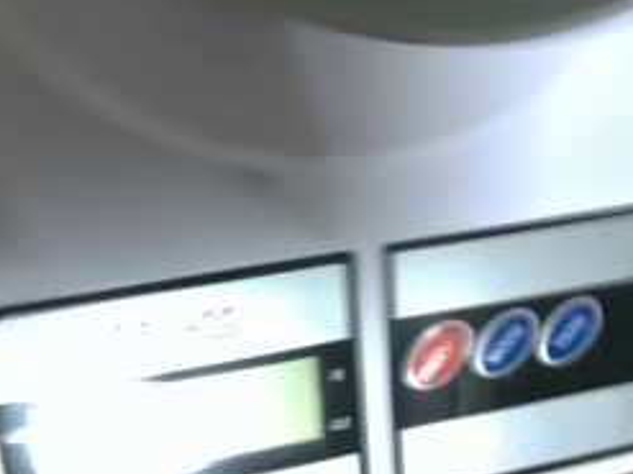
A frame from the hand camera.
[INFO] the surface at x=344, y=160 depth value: 5.9 inches.
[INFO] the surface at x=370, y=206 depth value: 6.0 inches.
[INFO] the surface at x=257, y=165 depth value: 5.7 inches.
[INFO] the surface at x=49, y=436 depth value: 5.7 inches.
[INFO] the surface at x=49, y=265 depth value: 5.5 inches.
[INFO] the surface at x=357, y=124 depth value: 5.2 inches.
